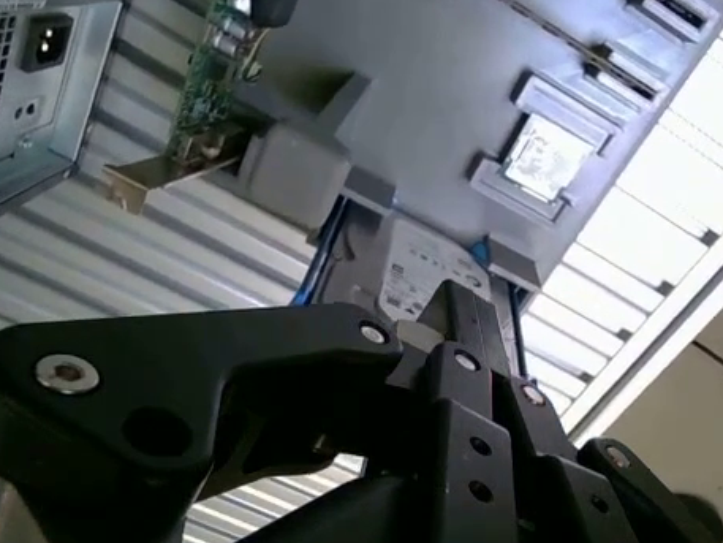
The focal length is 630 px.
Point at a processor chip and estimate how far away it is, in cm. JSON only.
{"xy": [546, 160], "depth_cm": 33.0}
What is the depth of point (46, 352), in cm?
7.1
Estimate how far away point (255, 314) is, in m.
0.099
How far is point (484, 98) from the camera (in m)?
0.324
